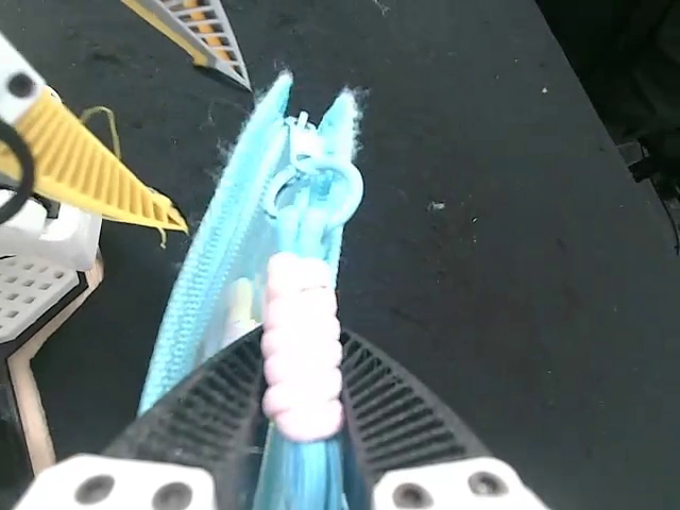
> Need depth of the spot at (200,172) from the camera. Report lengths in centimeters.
34.6 centimeters
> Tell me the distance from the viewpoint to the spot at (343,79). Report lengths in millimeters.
411 millimeters
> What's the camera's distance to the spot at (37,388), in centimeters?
27.9 centimeters
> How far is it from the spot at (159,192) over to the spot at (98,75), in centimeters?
9.7 centimeters
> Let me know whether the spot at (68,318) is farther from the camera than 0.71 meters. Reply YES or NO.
NO
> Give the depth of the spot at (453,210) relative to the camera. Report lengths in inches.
16.0 inches
